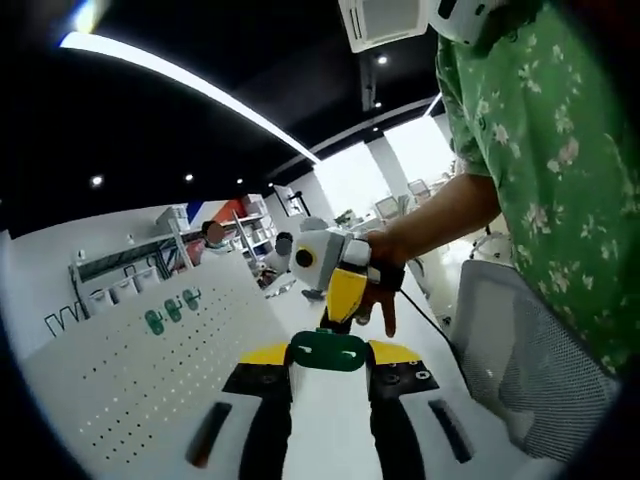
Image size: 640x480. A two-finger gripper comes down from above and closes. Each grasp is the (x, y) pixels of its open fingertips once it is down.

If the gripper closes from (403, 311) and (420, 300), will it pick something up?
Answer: Yes

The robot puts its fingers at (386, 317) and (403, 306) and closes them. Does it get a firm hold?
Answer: No

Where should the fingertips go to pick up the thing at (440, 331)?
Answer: [[423, 334], [433, 315]]

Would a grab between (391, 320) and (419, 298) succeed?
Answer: No

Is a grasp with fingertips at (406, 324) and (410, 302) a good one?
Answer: No

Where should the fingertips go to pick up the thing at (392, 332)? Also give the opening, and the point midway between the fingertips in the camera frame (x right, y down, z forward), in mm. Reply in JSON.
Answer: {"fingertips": [[376, 340], [408, 317]], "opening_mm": 59, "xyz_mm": [94, 116, 267]}

